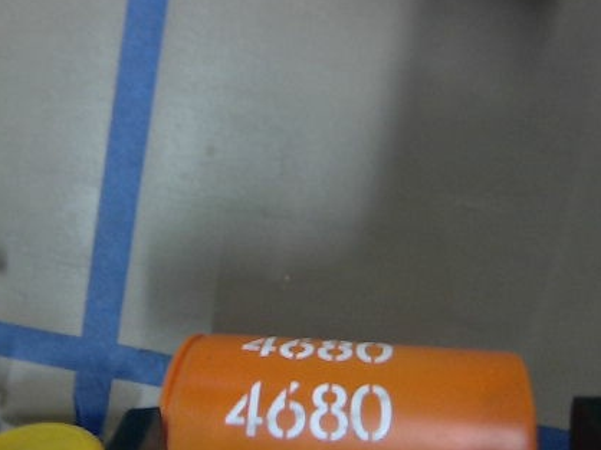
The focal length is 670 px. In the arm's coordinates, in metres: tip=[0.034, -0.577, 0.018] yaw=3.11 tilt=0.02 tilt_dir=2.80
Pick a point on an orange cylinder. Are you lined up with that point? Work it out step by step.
Orange cylinder: pixel (288, 427)
Where the gripper would land: (361, 417)
Gap right in the image ≈ -0.017 m
Gap up in the image ≈ 0.008 m
Image right, in the arm's axes = (cos(yaw), sin(yaw)) = (cos(3.11), sin(3.11)) = (-1.000, 0.032)
Image up, in the arm's axes = (-sin(yaw), cos(yaw)) = (-0.032, -1.000)
Move = gap right × image right + gap up × image up = -0.017 × (-1.000, 0.032) + 0.008 × (-0.032, -1.000) = (0.017, -0.009) m
Goal = tip + move = (0.034, -0.577) + (0.017, -0.009) = (0.051, -0.586) m
Length of the move = √(0.017² + (-0.009)²) = 0.019 m
Lined up (within 0.02 m)? 0.019 < 0.02, so yes
